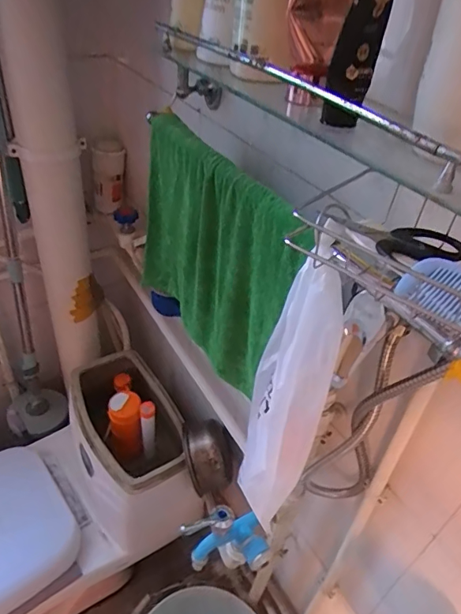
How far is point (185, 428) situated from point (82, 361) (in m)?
0.417

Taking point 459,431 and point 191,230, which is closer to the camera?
point 459,431

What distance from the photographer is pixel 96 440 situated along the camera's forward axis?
2.996ft

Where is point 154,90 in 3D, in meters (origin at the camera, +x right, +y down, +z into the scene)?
(-0.157, -0.447, 0.940)

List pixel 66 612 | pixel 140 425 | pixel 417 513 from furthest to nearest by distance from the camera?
pixel 66 612
pixel 140 425
pixel 417 513

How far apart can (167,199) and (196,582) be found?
889 millimetres

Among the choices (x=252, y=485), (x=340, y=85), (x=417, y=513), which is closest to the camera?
(x=340, y=85)

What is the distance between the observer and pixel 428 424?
1.594 feet

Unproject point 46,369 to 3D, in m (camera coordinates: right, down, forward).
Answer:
(-0.485, 0.165, 1.200)

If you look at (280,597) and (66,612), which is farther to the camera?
(66,612)

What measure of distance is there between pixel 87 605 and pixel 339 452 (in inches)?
41.69

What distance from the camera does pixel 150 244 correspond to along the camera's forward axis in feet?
2.489

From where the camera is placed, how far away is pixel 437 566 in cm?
55.2

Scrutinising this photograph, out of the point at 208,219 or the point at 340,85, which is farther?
the point at 208,219

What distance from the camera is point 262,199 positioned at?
1.509ft

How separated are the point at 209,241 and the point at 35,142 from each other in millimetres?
499

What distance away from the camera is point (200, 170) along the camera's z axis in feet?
1.811

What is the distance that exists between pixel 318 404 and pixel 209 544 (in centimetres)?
38.7

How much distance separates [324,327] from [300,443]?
11.5 cm

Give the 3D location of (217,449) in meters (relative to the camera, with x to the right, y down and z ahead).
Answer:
(-0.026, 0.282, 0.902)

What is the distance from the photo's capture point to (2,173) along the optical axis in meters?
0.875

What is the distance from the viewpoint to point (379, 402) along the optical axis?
48.2cm

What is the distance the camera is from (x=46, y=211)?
3.253 ft
